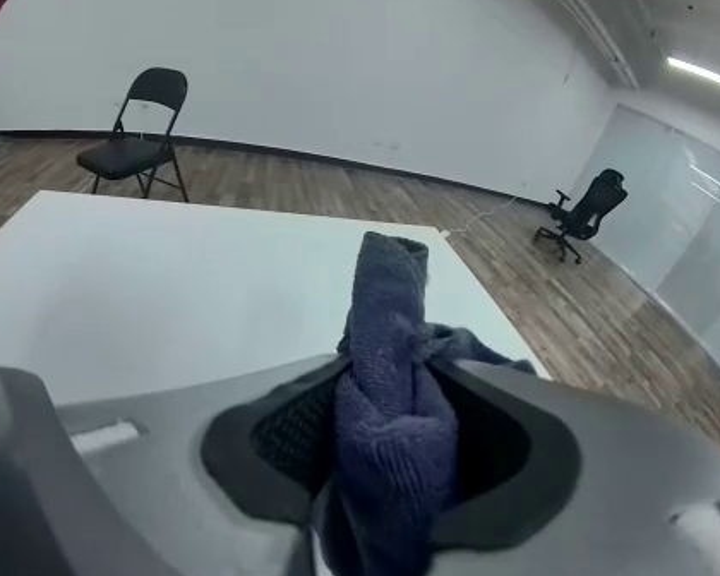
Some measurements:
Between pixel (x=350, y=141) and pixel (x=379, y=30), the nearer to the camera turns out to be pixel (x=379, y=30).
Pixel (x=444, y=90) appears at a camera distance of 2.05 m.
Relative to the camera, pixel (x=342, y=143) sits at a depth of 2.33 m.
